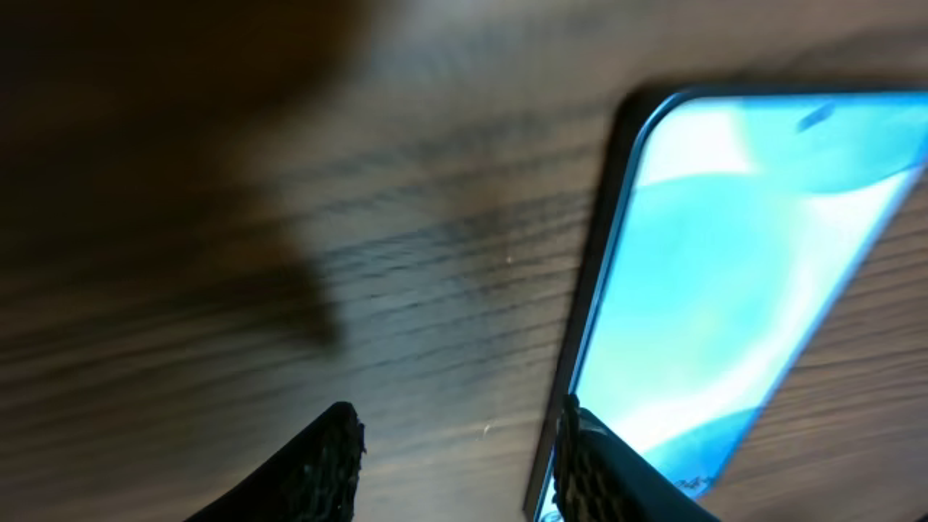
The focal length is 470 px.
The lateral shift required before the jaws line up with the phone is 6 cm right.
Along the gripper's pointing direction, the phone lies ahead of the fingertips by 3 cm.
